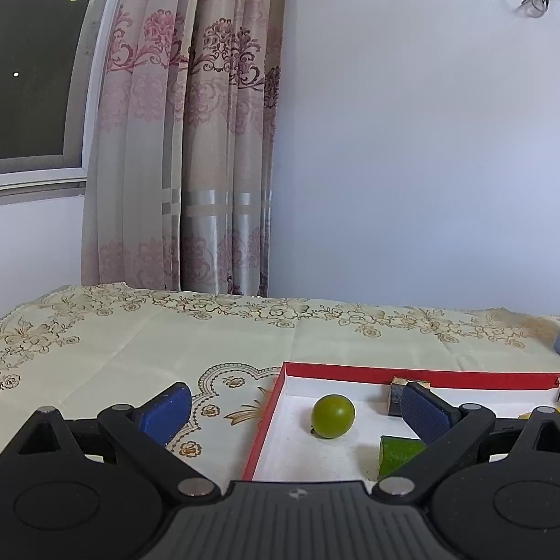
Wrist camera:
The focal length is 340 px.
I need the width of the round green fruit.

About 3.4 cm.

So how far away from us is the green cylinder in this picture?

About 20.1 cm.

